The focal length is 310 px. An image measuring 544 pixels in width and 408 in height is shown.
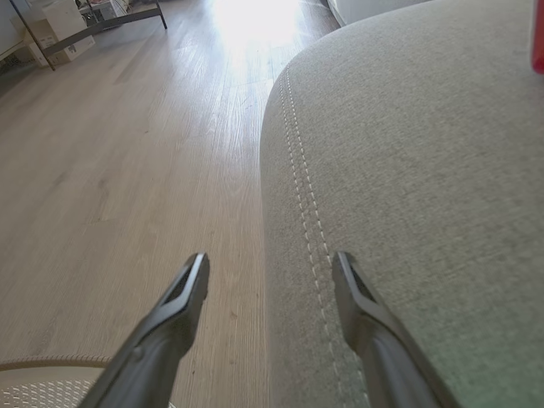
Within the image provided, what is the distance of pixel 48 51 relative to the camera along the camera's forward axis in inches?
67.07

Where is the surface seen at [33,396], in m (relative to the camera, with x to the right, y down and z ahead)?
(-0.260, 0.210, 0.321)

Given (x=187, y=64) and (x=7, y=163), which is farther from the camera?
(x=187, y=64)

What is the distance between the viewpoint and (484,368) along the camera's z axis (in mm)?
84

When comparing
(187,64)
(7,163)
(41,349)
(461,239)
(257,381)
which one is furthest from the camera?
(187,64)

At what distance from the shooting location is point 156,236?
2.094 ft

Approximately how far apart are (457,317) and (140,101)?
4.215ft

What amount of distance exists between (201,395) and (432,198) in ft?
1.380

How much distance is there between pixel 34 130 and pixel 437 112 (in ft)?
4.846

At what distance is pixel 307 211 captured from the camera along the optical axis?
161mm

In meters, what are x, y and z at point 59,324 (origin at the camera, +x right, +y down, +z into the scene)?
(-0.383, 0.218, 0.542)

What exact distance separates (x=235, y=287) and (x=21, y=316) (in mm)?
429

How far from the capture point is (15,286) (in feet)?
2.048

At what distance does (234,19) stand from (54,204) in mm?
1424

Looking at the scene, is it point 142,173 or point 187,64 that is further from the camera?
point 187,64

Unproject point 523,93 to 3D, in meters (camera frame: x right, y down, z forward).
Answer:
(0.116, -0.051, 0.143)

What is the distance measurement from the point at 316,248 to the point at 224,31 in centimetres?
174.3

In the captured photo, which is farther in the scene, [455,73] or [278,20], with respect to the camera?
[278,20]

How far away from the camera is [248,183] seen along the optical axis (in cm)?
69.3

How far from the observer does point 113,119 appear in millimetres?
1110

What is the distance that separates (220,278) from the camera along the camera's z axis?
53.2 centimetres

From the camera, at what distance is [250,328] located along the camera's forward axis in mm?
461

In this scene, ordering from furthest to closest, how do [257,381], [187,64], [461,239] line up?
[187,64] → [257,381] → [461,239]
